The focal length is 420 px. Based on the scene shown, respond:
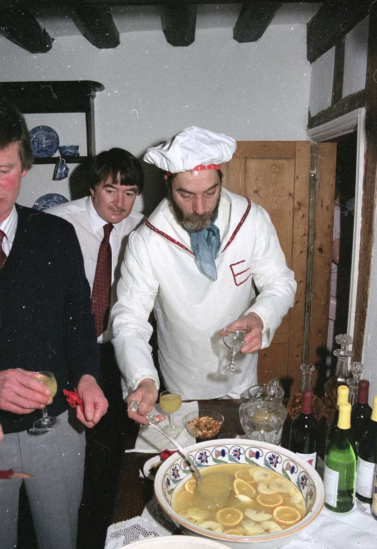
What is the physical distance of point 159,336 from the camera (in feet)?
7.60

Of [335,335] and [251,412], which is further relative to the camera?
[335,335]

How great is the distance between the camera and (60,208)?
2.85m

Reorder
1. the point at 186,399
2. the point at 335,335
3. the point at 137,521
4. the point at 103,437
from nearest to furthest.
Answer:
the point at 137,521 < the point at 186,399 < the point at 103,437 < the point at 335,335

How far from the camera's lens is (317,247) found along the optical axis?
143 inches

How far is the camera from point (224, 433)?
1.36 meters

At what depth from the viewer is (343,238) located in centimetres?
371

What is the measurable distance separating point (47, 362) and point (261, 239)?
3.94ft

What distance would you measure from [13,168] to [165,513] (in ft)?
3.83

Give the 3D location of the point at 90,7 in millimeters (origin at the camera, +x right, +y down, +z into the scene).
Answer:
(-638, -1737, 2744)

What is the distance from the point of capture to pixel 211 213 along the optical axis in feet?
6.49

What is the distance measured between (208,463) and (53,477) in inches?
30.6

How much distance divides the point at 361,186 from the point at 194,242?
0.98 metres

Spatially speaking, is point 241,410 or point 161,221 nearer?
point 241,410

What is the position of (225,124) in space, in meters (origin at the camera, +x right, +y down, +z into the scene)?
(0.33, -1.33, 3.74)

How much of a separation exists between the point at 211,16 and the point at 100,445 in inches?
132

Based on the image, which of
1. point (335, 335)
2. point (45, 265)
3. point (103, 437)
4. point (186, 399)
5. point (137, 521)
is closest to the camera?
point (137, 521)

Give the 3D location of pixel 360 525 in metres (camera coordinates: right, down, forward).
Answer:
(0.42, 0.61, 1.02)

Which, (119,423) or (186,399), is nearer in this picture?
(186,399)

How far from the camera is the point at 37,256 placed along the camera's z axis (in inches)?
61.4

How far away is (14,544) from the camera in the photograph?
1.64 meters

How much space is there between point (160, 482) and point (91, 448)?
2.24 m

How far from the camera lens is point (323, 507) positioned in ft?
3.57
